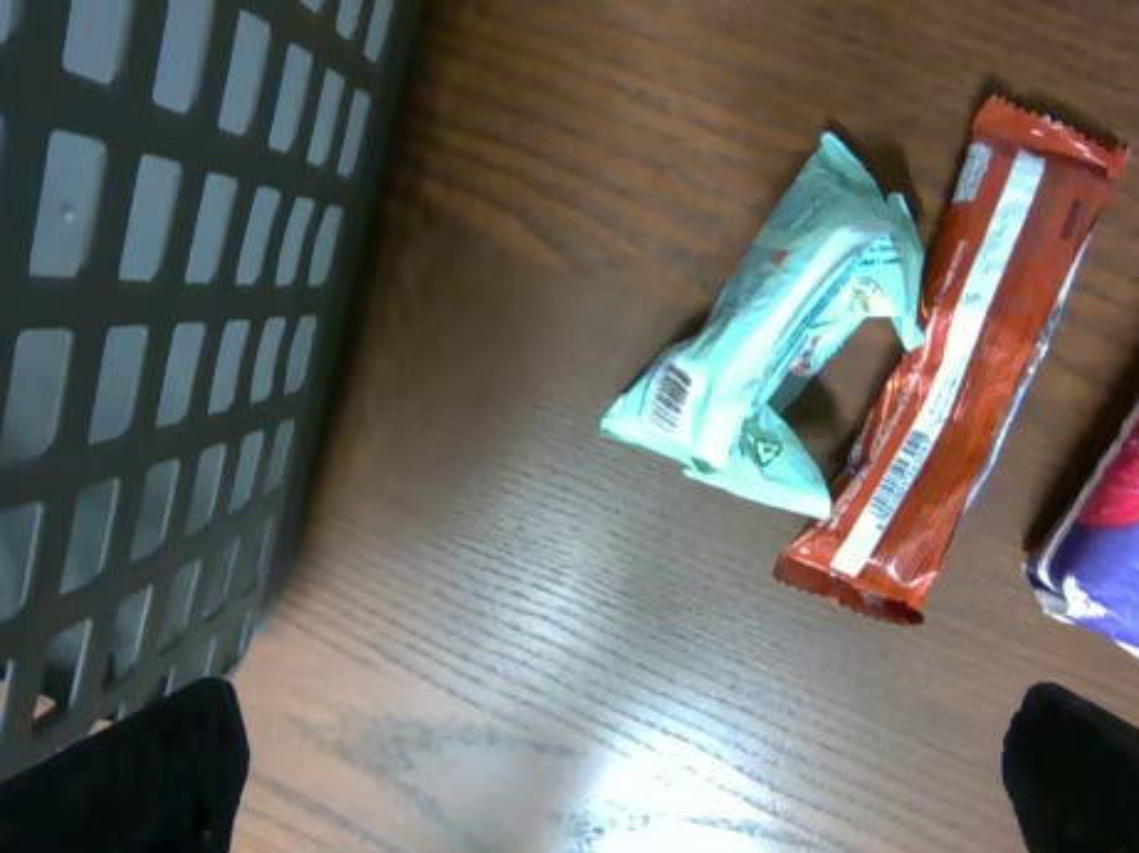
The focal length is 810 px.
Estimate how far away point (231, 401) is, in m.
0.223
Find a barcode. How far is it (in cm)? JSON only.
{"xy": [675, 381], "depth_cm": 26.0}
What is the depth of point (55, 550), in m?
0.167
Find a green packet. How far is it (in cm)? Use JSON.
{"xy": [828, 268], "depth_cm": 23.9}
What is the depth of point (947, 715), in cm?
29.9
